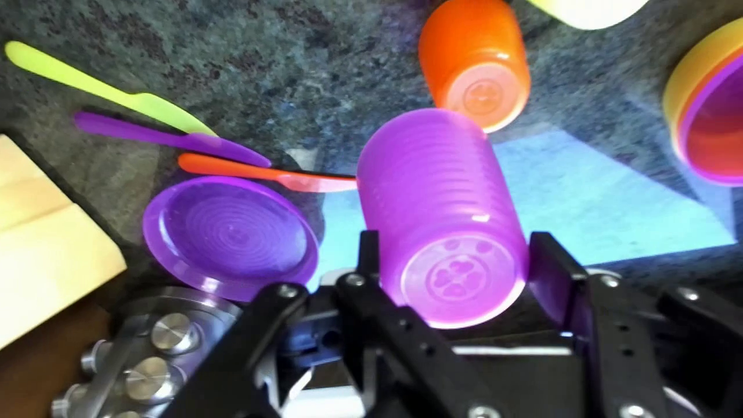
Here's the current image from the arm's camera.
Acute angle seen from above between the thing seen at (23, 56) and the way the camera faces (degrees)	67
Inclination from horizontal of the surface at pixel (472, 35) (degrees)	80
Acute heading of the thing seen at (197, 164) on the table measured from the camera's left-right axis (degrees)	10
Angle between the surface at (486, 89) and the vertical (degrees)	90
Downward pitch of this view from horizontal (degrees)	48
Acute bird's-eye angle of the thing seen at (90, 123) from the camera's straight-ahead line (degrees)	79
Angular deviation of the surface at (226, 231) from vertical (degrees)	89
